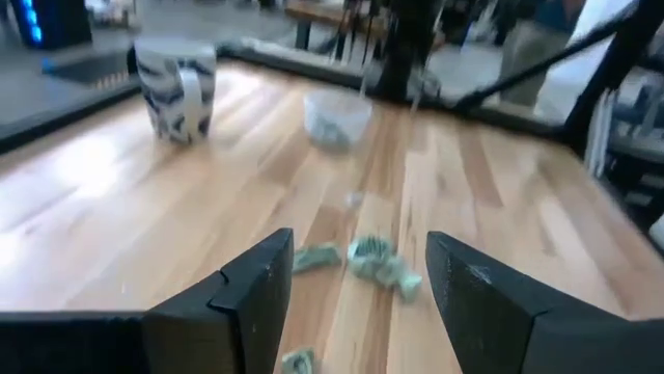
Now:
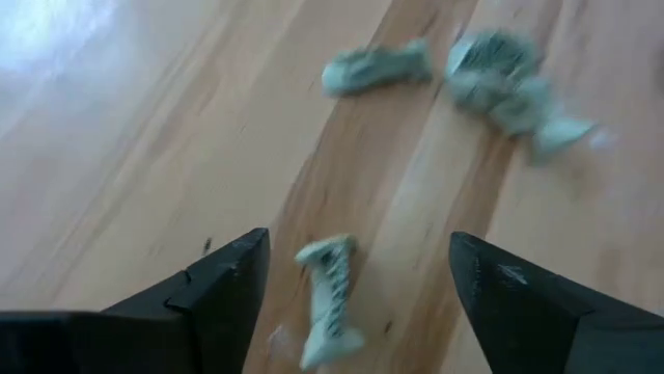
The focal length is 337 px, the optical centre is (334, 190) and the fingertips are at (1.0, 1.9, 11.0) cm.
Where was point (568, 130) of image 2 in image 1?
[414, 279]
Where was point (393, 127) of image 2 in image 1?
[324, 290]
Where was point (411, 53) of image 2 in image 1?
[328, 249]
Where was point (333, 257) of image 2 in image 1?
[301, 359]
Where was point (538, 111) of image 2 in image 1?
[398, 272]
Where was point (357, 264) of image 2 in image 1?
[316, 367]
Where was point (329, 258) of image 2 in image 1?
[299, 361]
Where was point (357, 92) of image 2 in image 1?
[301, 272]
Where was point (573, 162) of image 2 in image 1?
[424, 299]
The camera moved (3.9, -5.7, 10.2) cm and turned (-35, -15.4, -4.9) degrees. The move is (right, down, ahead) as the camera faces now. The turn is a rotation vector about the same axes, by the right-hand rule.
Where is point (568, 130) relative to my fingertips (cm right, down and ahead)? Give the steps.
Match in image 1: (414, 279)
Lens distortion: small
Without the rotation = (414, 279) rotated by (35, 15.4, 4.9) degrees = (525, 75)
Parallax in y = 75 - 130 = -55 px
Pixels from centre = 75 - 190 = -115 px
Depth = (focal length · move down - pixels from centre · move ahead) / parallax = (337 · (-5.7) - (-115) · 10.2) / (-55) = (-1920.9 - (-1173)) / (-55) = -747.9 / (-55) = 13.6 cm
Right of the camera = (x - centre x) · depth / focal length = (568 - 334) · 13.6 / 337 = 9.4 cm
Down from the camera = (y - centre y) · depth / focal length = (130 - 190) · 13.6 / 337 = -2.4 cm
From the fingertips = (right, down, depth) - fingertips = (9.4, -2.4, 13.6) - (1.0, 1.9, 11.0) = (8.4, -4.3, 2.6) cm
If I closed now, would that point be between the fingertips? no
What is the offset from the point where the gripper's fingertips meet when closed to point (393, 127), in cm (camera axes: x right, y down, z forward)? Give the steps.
Match in image 1: (324, 290)
Lens distortion: small
Without the rotation = (324, 290) rotated by (35, 15.4, 4.9) degrees = (420, 79)
Parallax in y = 79 - 127 = -48 px
Pixels from centre = 79 - 190 = -111 px
Depth = (focal length · move down - pixels from centre · move ahead) / parallax = (337 · (-5.7) - (-111) · 10.2) / (-48) = (-1920.9 - (-1132.2)) / (-48) = -788.7 / (-48) = 16.4 cm
Right of the camera = (x - centre x) · depth / focal length = (393 - 334) · 16.4 / 337 = 2.9 cm
Down from the camera = (y - centre y) · depth / focal length = (127 - 190) · 16.4 / 337 = -3.1 cm
From the fingertips = (right, down, depth) - fingertips = (2.9, -3.1, 16.4) - (1.0, 1.9, 11.0) = (1.9, -5.0, 5.4) cm
If I closed now, would that point be between the fingertips? no
